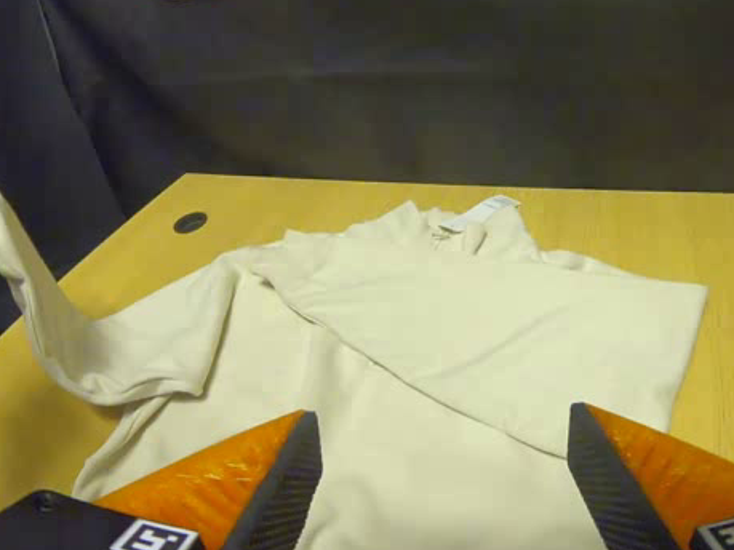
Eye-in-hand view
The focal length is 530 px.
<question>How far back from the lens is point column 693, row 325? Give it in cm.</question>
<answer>38.1 centimetres.</answer>
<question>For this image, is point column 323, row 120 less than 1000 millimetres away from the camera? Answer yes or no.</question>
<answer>yes</answer>
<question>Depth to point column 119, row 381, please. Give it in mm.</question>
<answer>About 458 millimetres.</answer>
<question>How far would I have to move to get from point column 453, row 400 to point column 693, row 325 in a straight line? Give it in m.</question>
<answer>~0.221 metres</answer>
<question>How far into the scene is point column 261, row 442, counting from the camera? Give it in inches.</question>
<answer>5.5 inches, roughly.</answer>
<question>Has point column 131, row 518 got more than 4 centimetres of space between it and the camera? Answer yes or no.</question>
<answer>yes</answer>
